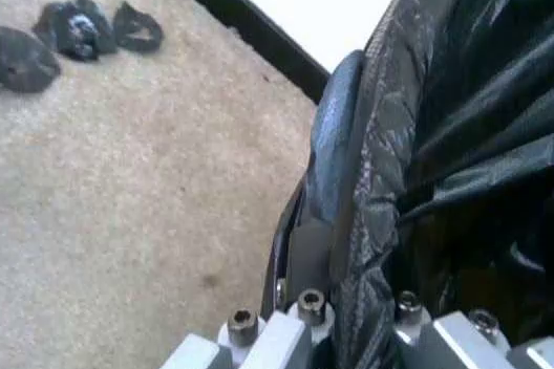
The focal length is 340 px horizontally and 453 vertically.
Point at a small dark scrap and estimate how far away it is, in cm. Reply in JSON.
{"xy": [139, 34], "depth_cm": 45.6}
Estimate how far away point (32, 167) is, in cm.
33.9
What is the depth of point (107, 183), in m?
0.37
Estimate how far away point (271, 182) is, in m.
0.48
